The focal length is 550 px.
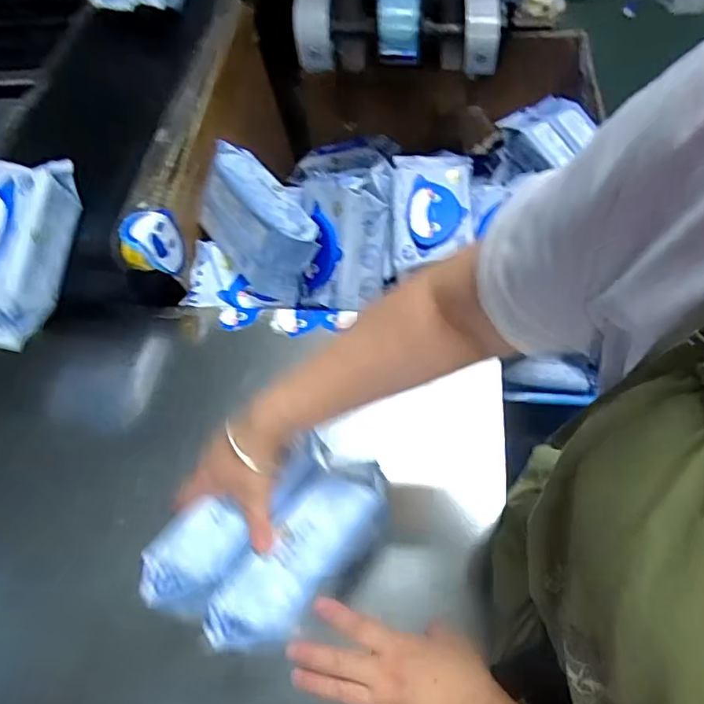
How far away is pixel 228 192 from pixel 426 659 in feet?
2.039

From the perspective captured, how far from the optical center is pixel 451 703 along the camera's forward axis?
37.0 cm

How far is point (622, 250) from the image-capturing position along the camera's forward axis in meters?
0.210

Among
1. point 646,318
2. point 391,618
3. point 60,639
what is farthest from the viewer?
point 60,639

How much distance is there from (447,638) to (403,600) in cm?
15.4

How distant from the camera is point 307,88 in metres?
1.533

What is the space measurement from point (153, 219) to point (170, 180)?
2.70 inches

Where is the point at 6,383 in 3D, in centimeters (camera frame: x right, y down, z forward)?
(-50.8, 5.1, 89.6)

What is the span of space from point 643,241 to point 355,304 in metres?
0.572

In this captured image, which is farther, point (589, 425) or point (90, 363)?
point (90, 363)

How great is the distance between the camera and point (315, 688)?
42.4cm

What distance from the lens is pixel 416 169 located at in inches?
31.46

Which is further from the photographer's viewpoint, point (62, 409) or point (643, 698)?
point (62, 409)

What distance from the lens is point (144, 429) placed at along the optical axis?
0.726 m

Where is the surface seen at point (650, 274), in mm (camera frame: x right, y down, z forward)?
(112, -29, 196)

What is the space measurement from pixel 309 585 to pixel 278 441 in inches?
5.14

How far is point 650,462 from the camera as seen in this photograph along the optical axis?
0.189 m

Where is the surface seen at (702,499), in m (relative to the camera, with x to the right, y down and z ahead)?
(0.119, 0.050, 0.171)

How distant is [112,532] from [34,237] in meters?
0.346

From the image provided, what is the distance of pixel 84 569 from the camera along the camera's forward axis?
667 mm

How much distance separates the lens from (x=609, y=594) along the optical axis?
20.2cm

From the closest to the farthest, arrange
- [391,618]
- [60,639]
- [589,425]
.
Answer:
[589,425], [391,618], [60,639]

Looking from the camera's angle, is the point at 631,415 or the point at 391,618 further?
the point at 391,618
